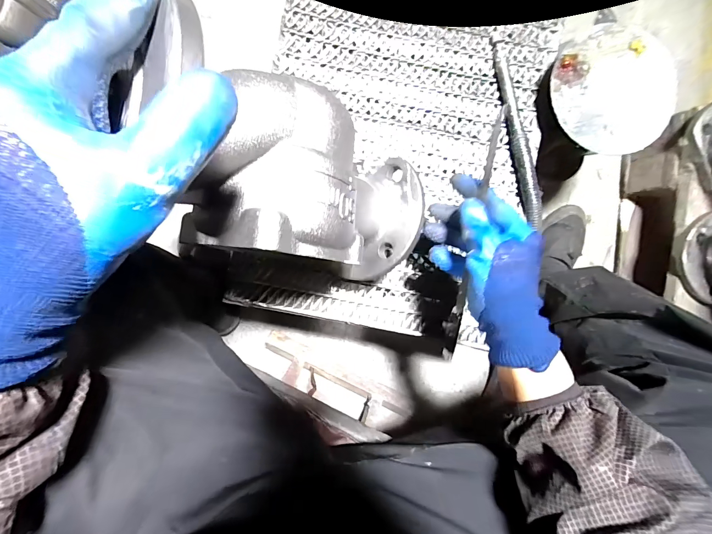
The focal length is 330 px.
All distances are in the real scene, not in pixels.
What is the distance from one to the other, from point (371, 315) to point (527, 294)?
230 millimetres

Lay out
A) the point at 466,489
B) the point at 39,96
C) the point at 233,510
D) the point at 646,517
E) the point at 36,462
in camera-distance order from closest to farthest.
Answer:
the point at 39,96
the point at 36,462
the point at 646,517
the point at 233,510
the point at 466,489

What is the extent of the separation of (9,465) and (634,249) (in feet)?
2.91

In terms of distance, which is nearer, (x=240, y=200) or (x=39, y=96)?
(x=39, y=96)

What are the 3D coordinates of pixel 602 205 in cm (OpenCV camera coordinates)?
(51.3, -12.7, 68.7)

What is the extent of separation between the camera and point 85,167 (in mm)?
122

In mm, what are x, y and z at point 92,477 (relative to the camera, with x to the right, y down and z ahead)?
(-173, 138, 217)

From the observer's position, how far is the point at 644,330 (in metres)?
0.39

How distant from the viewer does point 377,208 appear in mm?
380

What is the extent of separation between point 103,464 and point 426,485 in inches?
11.03

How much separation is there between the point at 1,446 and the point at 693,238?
2.680 ft

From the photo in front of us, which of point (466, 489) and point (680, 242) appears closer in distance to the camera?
point (466, 489)

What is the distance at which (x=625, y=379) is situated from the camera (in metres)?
0.32

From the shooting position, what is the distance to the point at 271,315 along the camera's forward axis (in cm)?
67.3

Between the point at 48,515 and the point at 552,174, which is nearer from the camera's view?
the point at 48,515

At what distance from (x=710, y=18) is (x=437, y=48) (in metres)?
0.70

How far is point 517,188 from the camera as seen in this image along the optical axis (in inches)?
18.47

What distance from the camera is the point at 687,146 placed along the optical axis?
54.0cm

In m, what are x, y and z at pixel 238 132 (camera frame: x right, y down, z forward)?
(-0.081, -0.093, 0.227)

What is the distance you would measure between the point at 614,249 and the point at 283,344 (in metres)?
0.70

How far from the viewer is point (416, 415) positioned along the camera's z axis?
2.282ft

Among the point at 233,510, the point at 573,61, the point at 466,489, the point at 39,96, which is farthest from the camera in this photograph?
the point at 573,61

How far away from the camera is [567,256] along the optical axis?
0.60 meters
